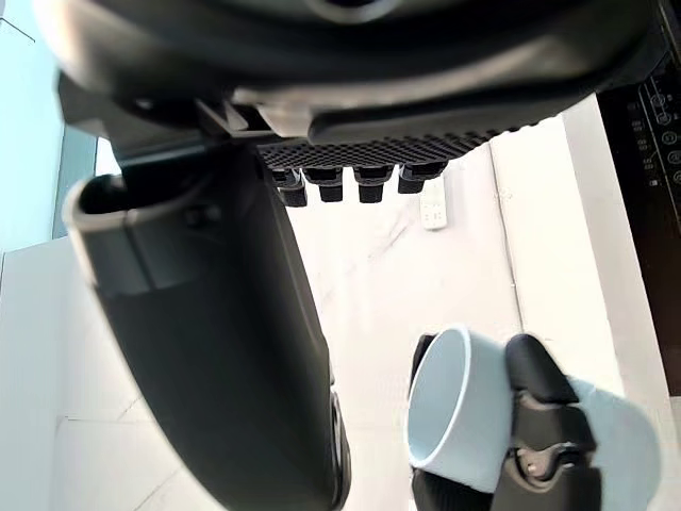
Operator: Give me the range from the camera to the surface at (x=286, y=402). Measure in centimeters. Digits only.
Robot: 5.7
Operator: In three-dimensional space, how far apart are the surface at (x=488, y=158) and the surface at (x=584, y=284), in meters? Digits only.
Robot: 0.664
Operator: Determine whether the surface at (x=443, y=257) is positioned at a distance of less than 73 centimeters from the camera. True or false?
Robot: False.
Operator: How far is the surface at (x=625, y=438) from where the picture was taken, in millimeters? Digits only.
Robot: 134
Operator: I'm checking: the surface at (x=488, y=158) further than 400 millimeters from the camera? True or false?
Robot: True.
